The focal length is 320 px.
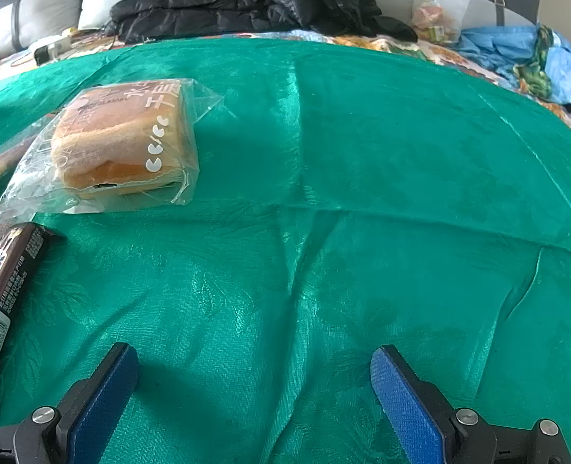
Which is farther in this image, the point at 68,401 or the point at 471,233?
the point at 471,233

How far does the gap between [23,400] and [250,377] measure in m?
0.096

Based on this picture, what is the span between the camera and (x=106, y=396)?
0.238ft

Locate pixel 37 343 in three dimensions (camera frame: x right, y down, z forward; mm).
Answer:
(-106, 46, 103)

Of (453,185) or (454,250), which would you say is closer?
(454,250)

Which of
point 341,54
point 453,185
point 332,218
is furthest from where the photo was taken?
point 341,54

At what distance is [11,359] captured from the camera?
0.096 meters

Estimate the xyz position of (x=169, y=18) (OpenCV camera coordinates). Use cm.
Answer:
(-28.4, -57.2, 68.0)

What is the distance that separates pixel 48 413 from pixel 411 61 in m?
0.501

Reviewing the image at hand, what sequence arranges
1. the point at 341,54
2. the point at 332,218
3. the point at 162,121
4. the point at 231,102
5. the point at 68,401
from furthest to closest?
the point at 341,54 > the point at 231,102 > the point at 332,218 > the point at 162,121 > the point at 68,401

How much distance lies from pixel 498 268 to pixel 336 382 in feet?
0.370

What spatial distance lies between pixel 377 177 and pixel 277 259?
0.291 ft

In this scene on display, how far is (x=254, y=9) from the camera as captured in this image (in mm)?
730

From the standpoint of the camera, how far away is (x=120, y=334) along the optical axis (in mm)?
113

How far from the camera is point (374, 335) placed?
0.399 ft

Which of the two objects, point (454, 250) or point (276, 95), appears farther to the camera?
point (276, 95)

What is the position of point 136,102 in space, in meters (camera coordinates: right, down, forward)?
(-0.077, -0.072, 0.151)

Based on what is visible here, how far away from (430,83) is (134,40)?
0.701 meters

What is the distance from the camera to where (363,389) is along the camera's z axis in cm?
10.7

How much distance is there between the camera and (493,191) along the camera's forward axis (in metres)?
0.197

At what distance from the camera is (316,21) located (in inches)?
27.55

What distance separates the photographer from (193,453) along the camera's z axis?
8.6 centimetres

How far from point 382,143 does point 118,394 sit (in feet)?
0.703
